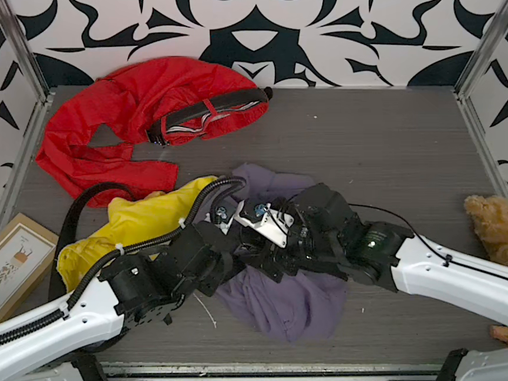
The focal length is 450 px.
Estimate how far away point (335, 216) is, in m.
0.602
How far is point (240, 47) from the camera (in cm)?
116.2
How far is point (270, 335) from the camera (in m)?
0.768
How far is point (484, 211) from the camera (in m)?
0.910
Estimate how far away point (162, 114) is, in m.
1.042
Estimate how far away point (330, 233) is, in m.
0.612
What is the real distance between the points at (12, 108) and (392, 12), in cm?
96.5
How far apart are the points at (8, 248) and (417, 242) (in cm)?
79.4
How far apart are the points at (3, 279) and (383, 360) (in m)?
0.742
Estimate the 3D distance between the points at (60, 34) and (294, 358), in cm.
91.6
